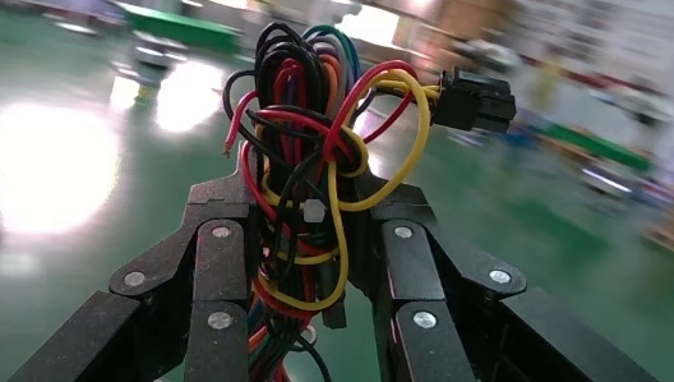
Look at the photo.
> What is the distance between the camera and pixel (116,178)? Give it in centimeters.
approx. 285.2 cm
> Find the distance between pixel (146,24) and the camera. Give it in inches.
approx. 192.8 in
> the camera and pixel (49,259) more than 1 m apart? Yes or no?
yes
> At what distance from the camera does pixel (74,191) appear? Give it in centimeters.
approx. 257.5 cm
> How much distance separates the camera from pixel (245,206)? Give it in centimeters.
approx. 12.1 cm
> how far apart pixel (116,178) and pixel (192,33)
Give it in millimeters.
approx. 2626 mm
